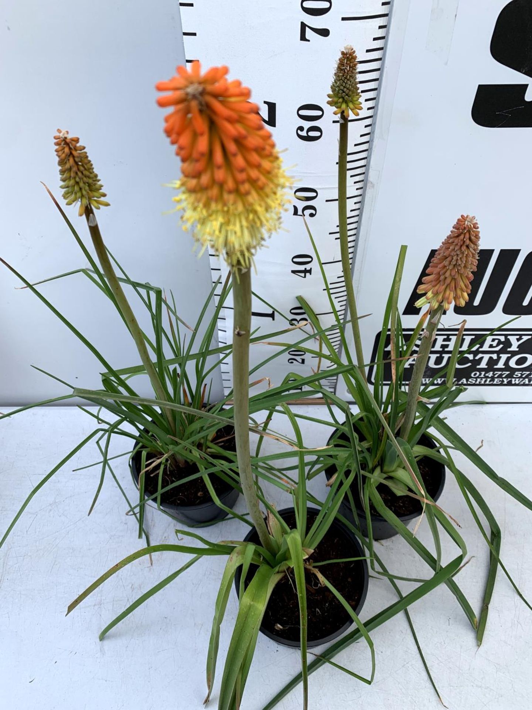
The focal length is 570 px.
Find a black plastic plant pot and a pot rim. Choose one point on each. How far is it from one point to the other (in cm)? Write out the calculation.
Black plastic plant pot: pixel (314, 588), depth ≈ 64.7 cm
Pot rim: pixel (362, 594), depth ≈ 63.7 cm
Difference in the image plane ≈ 5.2 cm
Depth difference = 64.7 - 63.7 = 1.0 cm
Distance = √(difference in the image plane² + depth difference²) = √(5.2² + 1.0²) = 5.3 cm
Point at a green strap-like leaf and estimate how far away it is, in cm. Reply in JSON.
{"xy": [221, 612], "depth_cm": 53.7}
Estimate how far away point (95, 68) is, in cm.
61.5
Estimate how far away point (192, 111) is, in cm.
28.7
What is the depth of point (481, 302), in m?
0.82
